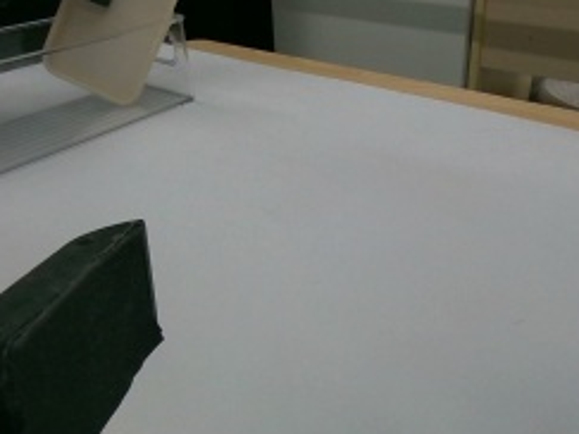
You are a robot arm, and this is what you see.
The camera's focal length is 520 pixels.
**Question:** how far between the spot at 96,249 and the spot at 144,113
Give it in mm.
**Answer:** 395 millimeters

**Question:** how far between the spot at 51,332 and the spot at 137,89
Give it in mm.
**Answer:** 418 millimeters

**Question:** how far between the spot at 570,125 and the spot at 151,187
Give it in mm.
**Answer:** 349 millimeters

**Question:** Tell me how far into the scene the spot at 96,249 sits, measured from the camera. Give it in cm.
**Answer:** 8.3 centimeters

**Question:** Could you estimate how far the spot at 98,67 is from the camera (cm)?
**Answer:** 44.9 centimeters

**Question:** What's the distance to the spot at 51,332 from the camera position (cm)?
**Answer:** 6.9 centimeters

